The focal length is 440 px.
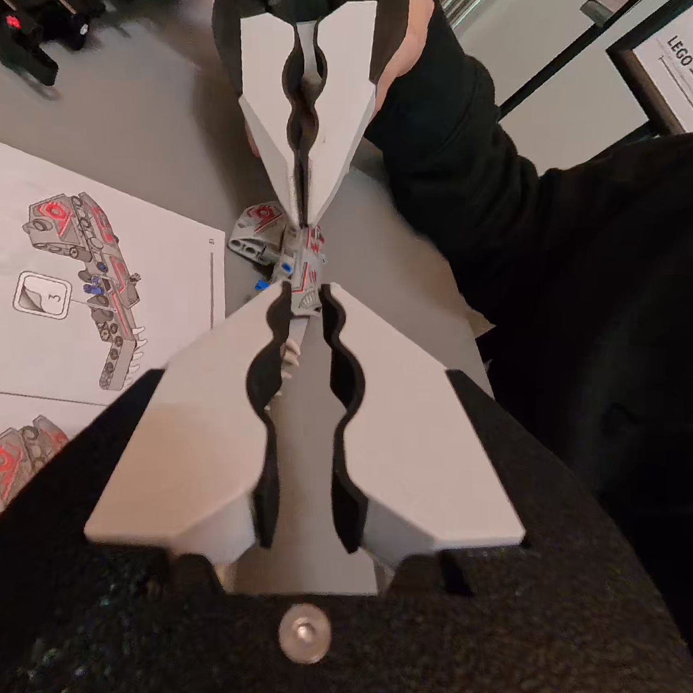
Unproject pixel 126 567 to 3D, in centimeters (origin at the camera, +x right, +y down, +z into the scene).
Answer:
(-3.1, 3.0, 5.8)

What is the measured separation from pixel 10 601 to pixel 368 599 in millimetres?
46

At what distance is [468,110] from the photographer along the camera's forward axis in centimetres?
30.2

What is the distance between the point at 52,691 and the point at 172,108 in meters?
0.255

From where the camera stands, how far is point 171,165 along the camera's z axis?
20.9 cm

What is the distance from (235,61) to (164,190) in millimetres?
66

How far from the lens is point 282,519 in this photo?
17.6 centimetres

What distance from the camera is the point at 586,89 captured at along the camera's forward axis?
2671mm

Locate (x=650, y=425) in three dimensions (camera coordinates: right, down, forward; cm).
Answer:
(18.4, 4.8, 29.0)

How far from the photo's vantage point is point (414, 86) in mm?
279

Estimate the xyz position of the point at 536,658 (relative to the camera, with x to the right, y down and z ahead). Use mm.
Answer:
(20, 34, 51)

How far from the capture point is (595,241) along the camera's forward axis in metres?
0.358

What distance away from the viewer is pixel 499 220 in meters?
0.369

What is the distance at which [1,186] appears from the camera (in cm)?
14.6

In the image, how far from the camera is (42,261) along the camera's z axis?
0.146 meters

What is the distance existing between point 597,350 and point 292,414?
0.741ft
